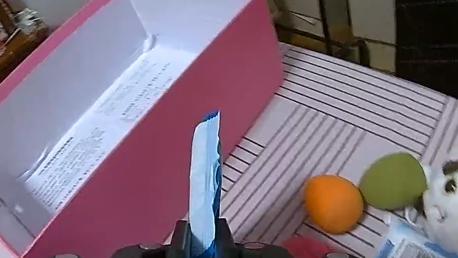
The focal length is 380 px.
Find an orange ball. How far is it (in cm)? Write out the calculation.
Position in the image: (333, 202)
Edges: (334, 174), (334, 235)
Size in pixels = 235 - 174 = 61 px
Physical size ≈ 4.3 cm
Distance from the camera = focal length * physical size / size in pixels = 380 * 4.3 / 61 = 26.8 cm
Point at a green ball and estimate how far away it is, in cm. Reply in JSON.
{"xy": [392, 181], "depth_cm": 24.3}
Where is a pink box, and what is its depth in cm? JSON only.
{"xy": [153, 148], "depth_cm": 27.1}
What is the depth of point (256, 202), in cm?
31.2
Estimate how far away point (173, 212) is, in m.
0.314
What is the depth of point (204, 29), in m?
0.403
